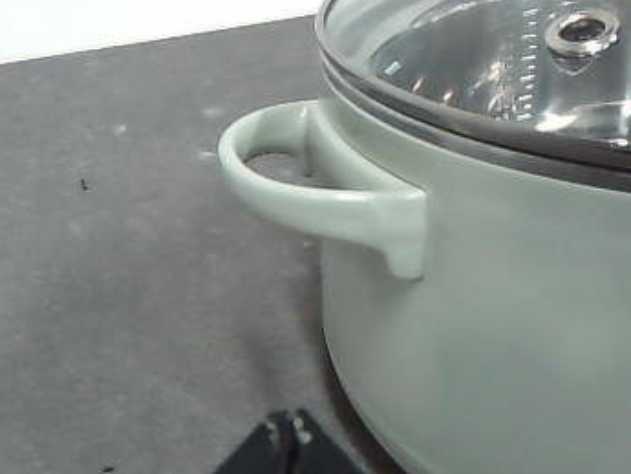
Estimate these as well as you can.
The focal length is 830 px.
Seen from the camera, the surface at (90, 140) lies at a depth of 567 mm.
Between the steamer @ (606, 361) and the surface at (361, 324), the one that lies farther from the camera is the surface at (361, 324).
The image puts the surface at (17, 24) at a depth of 724 mm.
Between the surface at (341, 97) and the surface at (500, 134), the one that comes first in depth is the surface at (500, 134).
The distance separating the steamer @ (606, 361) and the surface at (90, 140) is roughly 447 mm.
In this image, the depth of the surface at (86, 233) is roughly 453 mm.
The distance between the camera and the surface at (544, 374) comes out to 201 mm.
